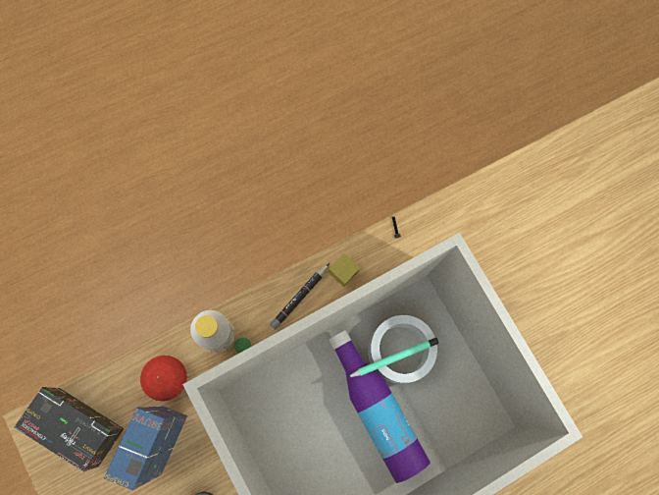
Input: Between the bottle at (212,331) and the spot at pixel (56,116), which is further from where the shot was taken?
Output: The spot at pixel (56,116) is further away.
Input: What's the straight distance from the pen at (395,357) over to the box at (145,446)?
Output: That's roughly 367 millimeters.
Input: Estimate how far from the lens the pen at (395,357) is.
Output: The camera is 985 millimeters from the pen at (395,357).
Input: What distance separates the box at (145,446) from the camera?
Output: Estimated at 842 millimeters.
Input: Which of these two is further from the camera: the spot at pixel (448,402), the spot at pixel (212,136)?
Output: The spot at pixel (212,136) is more distant.
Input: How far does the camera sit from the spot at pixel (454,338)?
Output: Estimated at 1058 millimeters.
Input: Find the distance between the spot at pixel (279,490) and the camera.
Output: About 997 millimeters.
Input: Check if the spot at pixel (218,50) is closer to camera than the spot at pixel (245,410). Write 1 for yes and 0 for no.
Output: 0
